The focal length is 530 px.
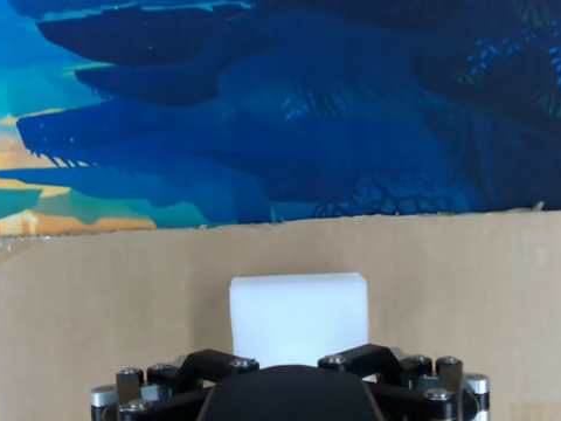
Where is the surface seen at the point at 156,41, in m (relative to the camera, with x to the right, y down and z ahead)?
(-0.068, -0.093, 0.294)

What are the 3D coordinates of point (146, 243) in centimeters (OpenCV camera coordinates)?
(-7.4, 1.9, 29.5)

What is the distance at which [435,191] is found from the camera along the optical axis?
298mm

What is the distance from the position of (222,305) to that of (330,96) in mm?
132

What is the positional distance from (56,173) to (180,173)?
0.222 feet

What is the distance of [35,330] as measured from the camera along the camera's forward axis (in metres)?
0.295

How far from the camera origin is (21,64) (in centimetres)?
29.4

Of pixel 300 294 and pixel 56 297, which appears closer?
pixel 300 294

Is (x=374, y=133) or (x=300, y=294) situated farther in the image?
(x=374, y=133)

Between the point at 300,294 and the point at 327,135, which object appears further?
the point at 327,135

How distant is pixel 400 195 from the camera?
29.8cm

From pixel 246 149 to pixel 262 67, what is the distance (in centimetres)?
4.6

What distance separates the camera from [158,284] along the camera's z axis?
0.970ft

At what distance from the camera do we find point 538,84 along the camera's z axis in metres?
0.296

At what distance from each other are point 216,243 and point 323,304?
72mm

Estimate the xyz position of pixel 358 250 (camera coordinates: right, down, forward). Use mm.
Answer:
(44, 23, 296)

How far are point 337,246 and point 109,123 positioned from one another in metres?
0.144

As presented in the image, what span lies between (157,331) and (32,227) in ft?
0.295

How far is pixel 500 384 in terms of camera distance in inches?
11.81

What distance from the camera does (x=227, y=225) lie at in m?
0.296

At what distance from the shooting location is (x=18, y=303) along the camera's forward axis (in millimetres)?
295
